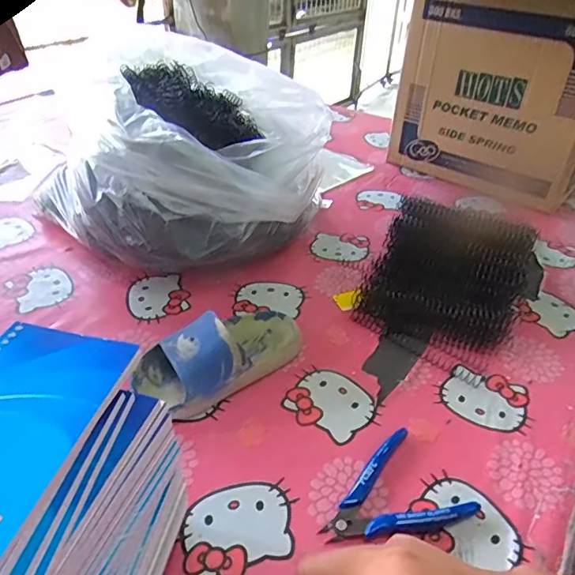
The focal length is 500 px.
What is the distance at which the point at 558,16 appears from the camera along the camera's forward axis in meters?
0.674

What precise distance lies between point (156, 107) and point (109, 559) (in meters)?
0.488

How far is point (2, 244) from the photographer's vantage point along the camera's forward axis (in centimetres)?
67.5

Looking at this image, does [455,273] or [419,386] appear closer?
[419,386]

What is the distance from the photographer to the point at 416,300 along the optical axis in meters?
0.566

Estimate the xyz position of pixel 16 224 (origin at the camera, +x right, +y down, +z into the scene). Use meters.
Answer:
(-0.381, -0.088, 0.710)

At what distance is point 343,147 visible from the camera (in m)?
1.030

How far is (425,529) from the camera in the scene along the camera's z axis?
378 mm

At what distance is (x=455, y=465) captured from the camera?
43.1cm

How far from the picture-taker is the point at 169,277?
62.3 cm

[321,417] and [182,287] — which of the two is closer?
[321,417]

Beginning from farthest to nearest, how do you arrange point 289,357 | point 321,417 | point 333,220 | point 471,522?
point 333,220
point 289,357
point 321,417
point 471,522

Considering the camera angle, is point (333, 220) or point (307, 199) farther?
point (333, 220)

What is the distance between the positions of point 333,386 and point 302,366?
40 mm

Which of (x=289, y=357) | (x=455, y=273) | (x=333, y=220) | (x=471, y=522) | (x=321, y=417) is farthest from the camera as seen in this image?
(x=333, y=220)

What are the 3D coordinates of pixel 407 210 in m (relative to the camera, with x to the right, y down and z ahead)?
(0.152, -0.098, 0.639)

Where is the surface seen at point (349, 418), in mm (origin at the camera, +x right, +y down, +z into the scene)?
(57, 121, 467)

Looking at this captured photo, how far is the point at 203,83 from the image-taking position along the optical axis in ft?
2.233

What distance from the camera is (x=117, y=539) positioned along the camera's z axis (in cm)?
26.2

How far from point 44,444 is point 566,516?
383 millimetres

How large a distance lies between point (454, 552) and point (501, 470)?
91mm

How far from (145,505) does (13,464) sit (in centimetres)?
8.5

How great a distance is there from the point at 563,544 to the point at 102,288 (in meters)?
0.521
